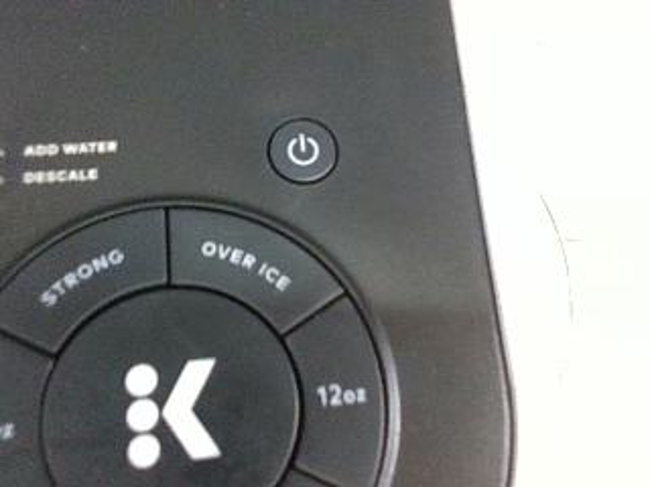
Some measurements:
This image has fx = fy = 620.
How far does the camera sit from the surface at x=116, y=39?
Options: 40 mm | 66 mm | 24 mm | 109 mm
109 mm
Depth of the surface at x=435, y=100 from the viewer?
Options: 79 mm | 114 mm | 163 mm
114 mm
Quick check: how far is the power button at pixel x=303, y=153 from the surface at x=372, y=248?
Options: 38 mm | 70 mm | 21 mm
21 mm
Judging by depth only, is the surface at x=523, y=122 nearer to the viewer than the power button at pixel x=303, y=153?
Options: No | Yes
No
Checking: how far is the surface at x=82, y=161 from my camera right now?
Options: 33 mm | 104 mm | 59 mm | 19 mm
104 mm
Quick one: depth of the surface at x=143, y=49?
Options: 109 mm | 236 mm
109 mm
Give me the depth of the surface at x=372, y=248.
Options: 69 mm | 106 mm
106 mm
